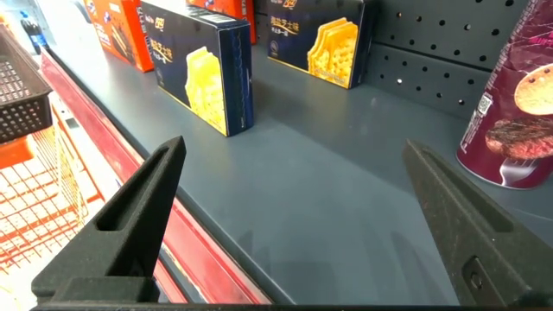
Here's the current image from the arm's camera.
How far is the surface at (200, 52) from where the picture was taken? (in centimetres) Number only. 25.8
